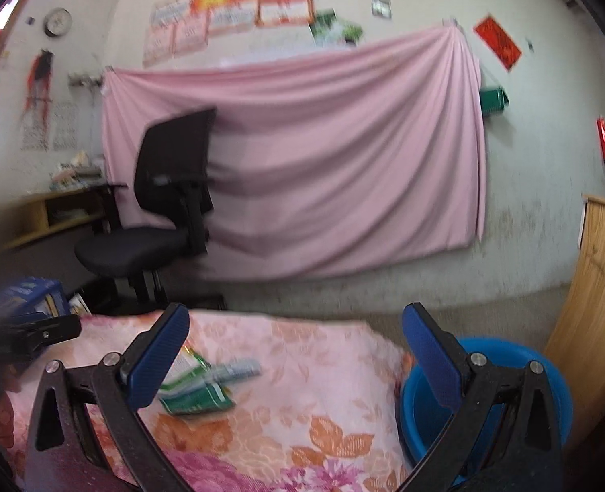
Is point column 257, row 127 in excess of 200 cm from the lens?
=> No.
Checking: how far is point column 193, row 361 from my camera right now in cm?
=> It's roughly 22.0 cm from the lens.
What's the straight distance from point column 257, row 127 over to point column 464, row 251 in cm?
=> I'd say 116.8 cm.
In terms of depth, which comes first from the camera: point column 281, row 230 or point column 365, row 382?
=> Point column 365, row 382 is closest.
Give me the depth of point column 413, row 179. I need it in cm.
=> It's 93.2 cm away.
